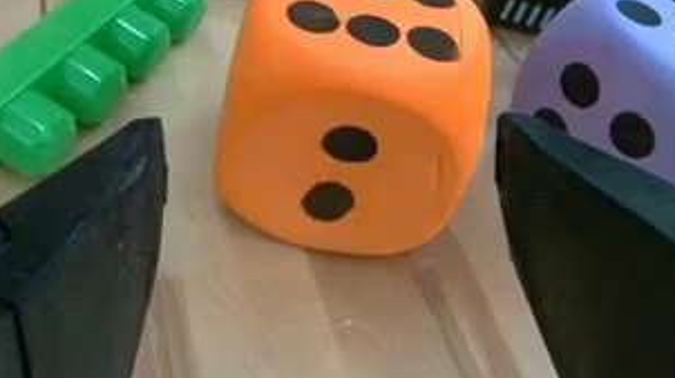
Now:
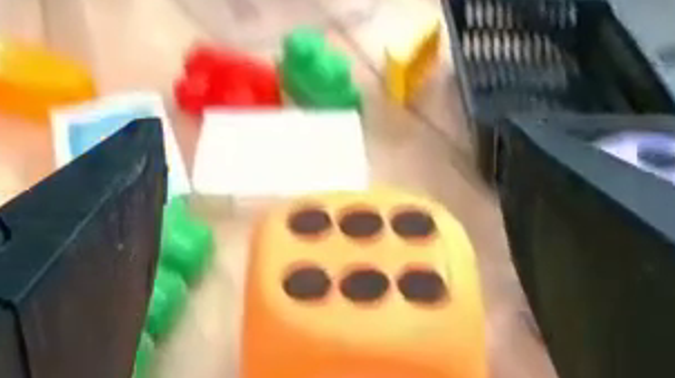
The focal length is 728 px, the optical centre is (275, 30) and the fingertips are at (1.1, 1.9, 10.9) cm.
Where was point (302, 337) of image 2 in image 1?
[302, 60]
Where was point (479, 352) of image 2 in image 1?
[480, 111]
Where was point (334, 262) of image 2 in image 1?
[343, 4]
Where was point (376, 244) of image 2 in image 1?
out of view
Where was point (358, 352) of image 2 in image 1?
[359, 83]
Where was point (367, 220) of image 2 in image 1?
out of view
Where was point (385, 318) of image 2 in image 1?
[390, 60]
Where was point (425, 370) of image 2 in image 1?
[423, 115]
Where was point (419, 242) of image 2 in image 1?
[433, 6]
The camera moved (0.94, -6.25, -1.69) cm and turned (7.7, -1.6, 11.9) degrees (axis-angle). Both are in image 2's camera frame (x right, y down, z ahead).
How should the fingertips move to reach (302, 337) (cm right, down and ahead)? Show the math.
Match in image 1: (302, 60)
Lens distortion: small
Corrected for the turn = (302, 60) rotated by (-7.7, 1.6, -11.9) degrees = (339, 150)
Shift in y = 150 − 337 = -187 px
Pixels from centre = 150 − 30 = 120 px
Depth = (focal length × move down − pixels from centre × move ahead) / shift = (728 × (-6.25) − 120 × (-1.69)) / (-187) = (-4550 − (-202.8)) / (-187) = -4347.2 / (-187) = 23.2 cm
Right of the camera = (x − centre x) × depth / focal length = (302 − 275) × 23.2 / 728 = 0.9 cm
Down from the camera = (y − centre y) × depth / focal length = (337 − 30) × 23.2 / 728 = 9.8 cm
Offset = (right, down, depth) − fingertips = (0.9, 9.8, 23.2) − (1.1, 1.9, 10.9) = (-0.2, 7.9, 12.3) cm
Between the fingers? no
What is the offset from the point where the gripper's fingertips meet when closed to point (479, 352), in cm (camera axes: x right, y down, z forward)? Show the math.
Match in image 1: (480, 111)
Lens distortion: small
Corrected for the turn = (480, 111) rotated by (-7.7, 1.6, -11.9) degrees = (529, 165)
Shift in y = 165 − 352 = -187 px
Pixels from centre = 165 − 30 = 135 px
Depth = (focal length × move down − pixels from centre × move ahead) / shift = (728 × (-6.25) − 135 × (-1.69)) / (-187) = (-4550 − (-228.15)) / (-187) = -4321.85 / (-187) = 23.1 cm
Right of the camera = (x − centre x) × depth / focal length = (479 − 275) × 23.1 / 728 = 6.5 cm
Down from the camera = (y − centre y) × depth / focal length = (352 − 30) × 23.1 / 728 = 10.2 cm
Offset = (right, down, depth) − fingertips = (6.5, 10.2, 23.1) − (1.1, 1.9, 10.9) = (5.4, 8.3, 12.2) cm
Between the fingers? no
